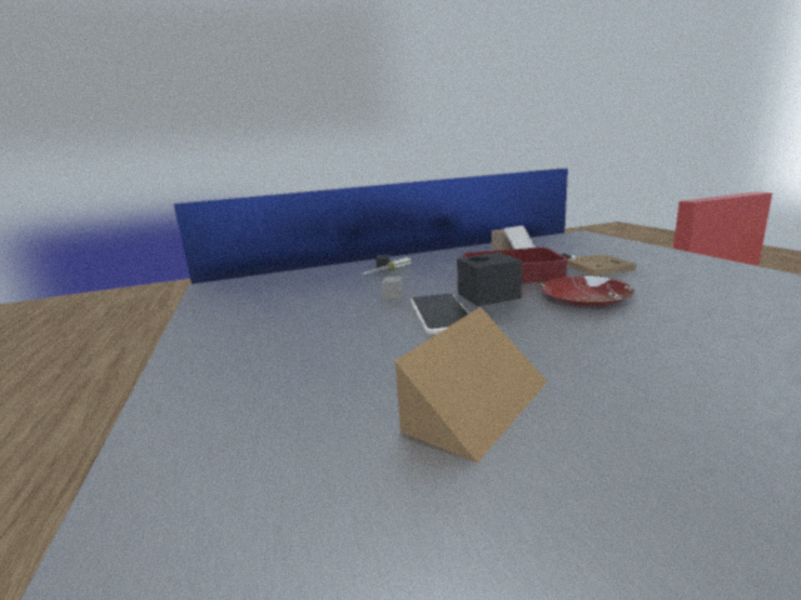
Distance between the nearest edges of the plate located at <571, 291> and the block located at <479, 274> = 32 millimetres
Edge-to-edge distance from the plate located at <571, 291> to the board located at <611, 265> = 49 millimetres
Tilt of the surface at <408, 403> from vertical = 0°
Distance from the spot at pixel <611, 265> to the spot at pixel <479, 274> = 299 millimetres
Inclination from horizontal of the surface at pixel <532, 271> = 90°
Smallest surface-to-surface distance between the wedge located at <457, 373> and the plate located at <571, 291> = 222 millimetres
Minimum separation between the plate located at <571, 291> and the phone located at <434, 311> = 131 millimetres
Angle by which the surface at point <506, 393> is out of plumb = 48°
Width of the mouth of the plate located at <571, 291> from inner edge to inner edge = 130 millimetres
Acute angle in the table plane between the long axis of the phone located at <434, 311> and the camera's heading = 6°
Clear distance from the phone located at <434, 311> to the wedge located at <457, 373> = 98 millimetres
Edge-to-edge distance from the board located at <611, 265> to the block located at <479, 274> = 177 millimetres
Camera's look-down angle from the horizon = 18°
